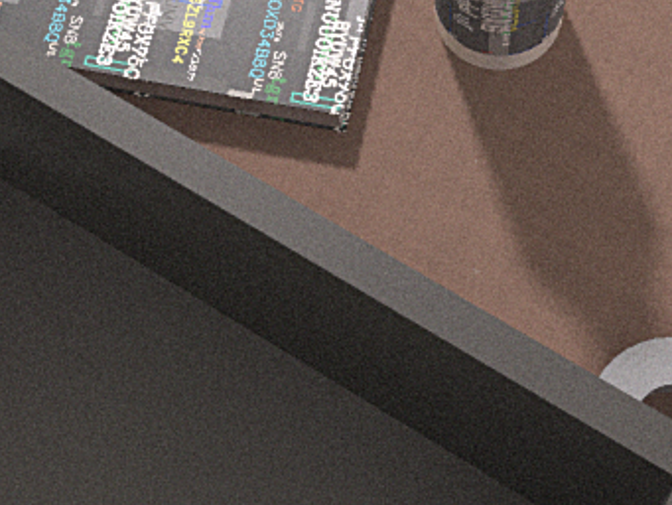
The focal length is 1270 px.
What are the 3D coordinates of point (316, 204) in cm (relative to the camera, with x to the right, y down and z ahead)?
(-0.8, -2.1, 54.0)

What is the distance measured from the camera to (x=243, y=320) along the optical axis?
50.6cm

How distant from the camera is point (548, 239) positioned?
1.729ft

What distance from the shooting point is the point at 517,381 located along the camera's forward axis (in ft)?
0.96

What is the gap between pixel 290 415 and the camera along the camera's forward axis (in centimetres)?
51.4

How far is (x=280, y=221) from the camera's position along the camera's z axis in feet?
1.01

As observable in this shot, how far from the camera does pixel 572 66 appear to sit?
0.55 m

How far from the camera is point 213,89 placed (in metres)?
0.54

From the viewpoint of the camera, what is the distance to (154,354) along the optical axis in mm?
526

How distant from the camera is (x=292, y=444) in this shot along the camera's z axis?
1.678 ft
